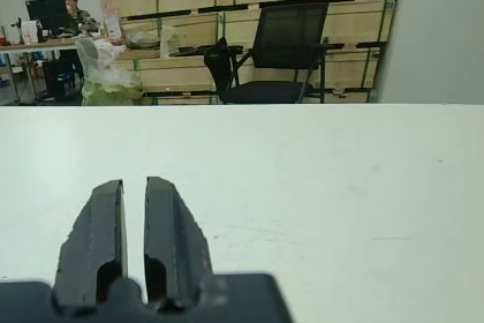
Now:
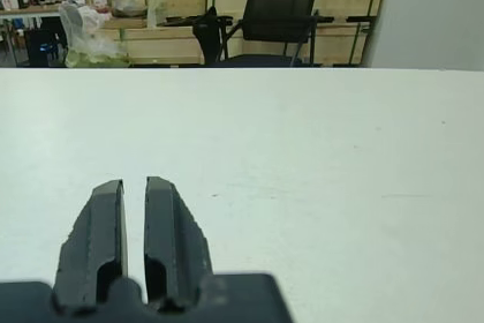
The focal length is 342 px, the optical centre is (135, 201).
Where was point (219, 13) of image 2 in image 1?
[229, 43]
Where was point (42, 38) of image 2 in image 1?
[59, 69]
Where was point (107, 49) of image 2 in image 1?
[122, 79]
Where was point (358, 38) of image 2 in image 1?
[370, 63]
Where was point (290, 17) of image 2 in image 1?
[300, 45]
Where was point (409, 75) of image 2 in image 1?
[412, 110]
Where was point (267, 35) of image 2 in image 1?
[278, 62]
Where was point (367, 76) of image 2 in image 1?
[369, 112]
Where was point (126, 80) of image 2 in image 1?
[138, 117]
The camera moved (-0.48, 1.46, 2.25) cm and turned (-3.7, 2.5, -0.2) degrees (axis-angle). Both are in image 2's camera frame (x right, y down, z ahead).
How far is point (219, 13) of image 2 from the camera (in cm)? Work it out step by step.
Match in image 1: (229, 43)
Lens distortion: small
Without the rotation = (229, 43) rotated by (3.7, -2.5, 0.2) degrees = (217, 18)
Shift in y = 18 - 13 = 5 px, too small to triangulate
Depth ≈ 237.6 cm
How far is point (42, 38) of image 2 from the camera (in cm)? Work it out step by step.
Match in image 1: (59, 69)
Lens distortion: small
Without the rotation = (59, 69) rotated by (3.7, -2.5, 0.2) degrees = (41, 41)
Shift in y = 41 - 38 = 3 px, too small to triangulate
Depth ≈ 330.7 cm
